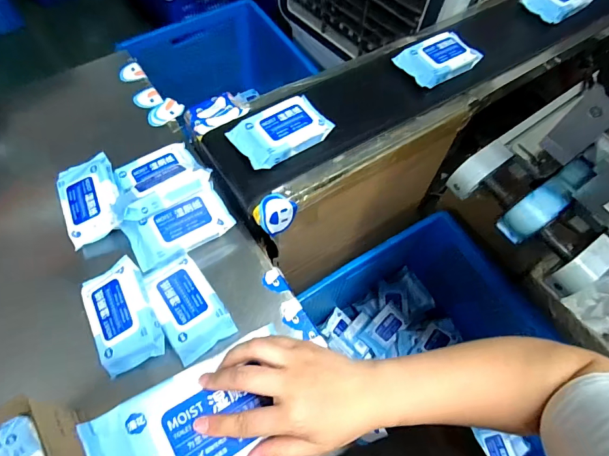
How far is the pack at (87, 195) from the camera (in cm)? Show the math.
Edge pixels: (79, 164), (99, 240)
True size ≈ 15.6 cm
Size in the image = √((99 − 79)² + (240 − 164)²) = 79 px
Focal length ≈ 370 px
Depth = focal length × true size / size in the image = 370 × 15.6 / 79 = 73.1 cm
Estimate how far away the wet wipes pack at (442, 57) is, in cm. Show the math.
Edge pixels: (391, 61), (483, 55)
True size ≈ 20.9 cm
Size in the image = √((483 − 391)² + (61 − 55)²) = 92 px
Depth = focal length × true size / size in the image = 370 × 20.9 / 92 = 84.1 cm
